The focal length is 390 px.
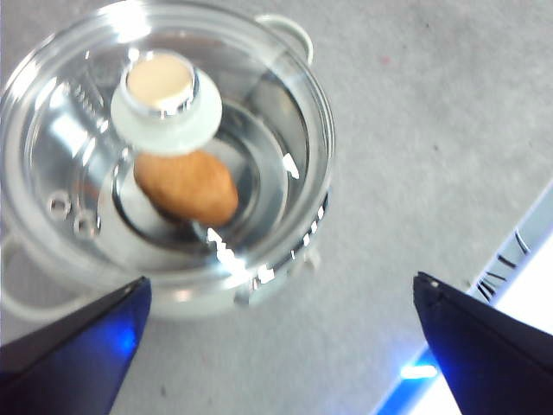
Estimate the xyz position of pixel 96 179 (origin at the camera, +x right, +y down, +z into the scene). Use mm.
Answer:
(-171, -26, 361)

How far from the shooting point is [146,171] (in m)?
0.303

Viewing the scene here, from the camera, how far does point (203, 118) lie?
257 mm

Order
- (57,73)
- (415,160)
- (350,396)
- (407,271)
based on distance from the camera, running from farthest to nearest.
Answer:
(415,160) → (407,271) → (57,73) → (350,396)

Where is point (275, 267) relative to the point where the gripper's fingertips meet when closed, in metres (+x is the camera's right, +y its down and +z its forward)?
(-0.006, 0.016, 0.149)

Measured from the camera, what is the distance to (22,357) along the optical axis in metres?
0.064

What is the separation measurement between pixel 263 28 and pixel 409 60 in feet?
0.866

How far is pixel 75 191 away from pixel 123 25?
0.140 m

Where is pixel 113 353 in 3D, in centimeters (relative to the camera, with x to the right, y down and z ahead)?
(-3.8, 3.3, 8.9)

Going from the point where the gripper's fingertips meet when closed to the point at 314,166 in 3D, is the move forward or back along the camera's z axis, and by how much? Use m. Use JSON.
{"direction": "forward", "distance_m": 0.174}

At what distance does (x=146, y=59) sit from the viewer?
24.3 centimetres

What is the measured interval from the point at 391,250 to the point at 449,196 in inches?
3.94

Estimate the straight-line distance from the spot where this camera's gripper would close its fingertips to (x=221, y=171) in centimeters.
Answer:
20.3

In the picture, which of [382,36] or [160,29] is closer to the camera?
[160,29]

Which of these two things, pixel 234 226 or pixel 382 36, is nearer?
pixel 234 226

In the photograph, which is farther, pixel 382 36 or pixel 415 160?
pixel 382 36

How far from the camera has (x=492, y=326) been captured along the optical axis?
0.078 m

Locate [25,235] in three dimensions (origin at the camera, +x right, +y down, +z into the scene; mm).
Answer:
(-169, 18, 259)

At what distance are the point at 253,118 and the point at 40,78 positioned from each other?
180mm

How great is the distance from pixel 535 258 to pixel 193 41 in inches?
16.65

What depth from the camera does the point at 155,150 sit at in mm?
252

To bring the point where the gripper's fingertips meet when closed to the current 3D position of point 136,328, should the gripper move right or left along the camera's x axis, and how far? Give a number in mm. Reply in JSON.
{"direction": "left", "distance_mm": 38}

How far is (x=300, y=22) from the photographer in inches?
20.45

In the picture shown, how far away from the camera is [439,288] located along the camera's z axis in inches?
3.87

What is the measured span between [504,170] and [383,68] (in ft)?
0.641

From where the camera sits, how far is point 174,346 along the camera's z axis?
1.231ft

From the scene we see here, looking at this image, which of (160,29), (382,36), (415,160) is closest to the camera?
(160,29)
